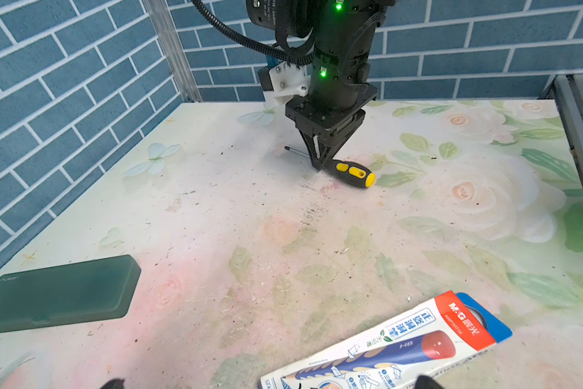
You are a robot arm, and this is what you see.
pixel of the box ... (383, 365)
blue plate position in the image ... Not in view
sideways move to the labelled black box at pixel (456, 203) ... Not found
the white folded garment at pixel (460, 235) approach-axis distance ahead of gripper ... Not in frame
